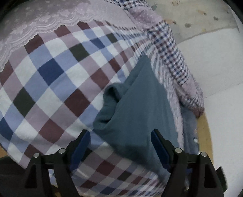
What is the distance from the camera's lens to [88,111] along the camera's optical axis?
0.117 meters

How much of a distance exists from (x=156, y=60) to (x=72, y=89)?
0.626 m

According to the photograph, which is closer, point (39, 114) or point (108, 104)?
point (39, 114)

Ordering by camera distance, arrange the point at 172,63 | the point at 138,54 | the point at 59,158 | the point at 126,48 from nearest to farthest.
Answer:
the point at 59,158, the point at 126,48, the point at 138,54, the point at 172,63

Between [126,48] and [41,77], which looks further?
[126,48]

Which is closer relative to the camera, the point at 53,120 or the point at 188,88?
the point at 53,120

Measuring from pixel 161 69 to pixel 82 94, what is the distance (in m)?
0.632

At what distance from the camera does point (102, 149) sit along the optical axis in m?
0.121

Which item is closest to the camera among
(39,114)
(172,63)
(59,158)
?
(59,158)

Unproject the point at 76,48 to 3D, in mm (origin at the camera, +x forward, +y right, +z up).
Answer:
(116, -63, 72)

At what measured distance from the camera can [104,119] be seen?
0.126 meters

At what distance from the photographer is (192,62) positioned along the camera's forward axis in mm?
1083

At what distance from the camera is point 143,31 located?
648 mm

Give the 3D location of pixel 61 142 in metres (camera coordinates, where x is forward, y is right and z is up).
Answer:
(0.089, -0.070, -0.051)

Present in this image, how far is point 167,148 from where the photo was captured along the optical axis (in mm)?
71

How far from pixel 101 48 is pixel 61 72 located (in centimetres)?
8.6

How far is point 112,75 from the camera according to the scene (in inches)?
6.28

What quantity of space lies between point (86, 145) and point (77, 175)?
6.4 centimetres

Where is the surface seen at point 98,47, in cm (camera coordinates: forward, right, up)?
(14.8, -3.9, 8.7)

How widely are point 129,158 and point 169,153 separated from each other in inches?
4.01

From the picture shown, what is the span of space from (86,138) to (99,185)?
0.103 meters

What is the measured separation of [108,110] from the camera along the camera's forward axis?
0.433 feet

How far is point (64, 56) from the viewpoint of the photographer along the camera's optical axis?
102 millimetres
